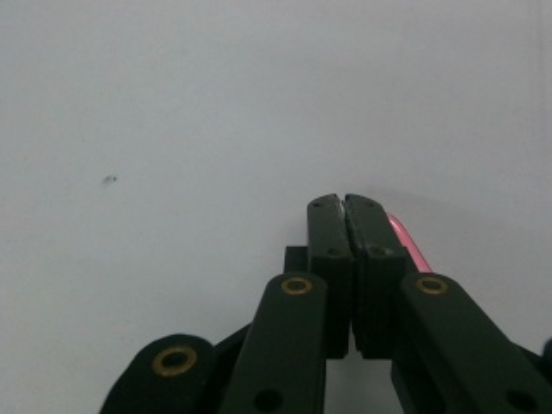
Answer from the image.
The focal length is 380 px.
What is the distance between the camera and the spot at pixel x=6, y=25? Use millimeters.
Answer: 173 mm
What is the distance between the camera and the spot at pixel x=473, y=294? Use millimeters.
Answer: 100 mm
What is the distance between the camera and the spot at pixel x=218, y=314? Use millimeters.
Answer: 112 mm
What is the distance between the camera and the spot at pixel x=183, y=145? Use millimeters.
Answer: 135 mm
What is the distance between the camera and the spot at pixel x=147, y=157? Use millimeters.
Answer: 136 mm
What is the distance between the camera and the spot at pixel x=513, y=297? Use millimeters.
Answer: 98 mm
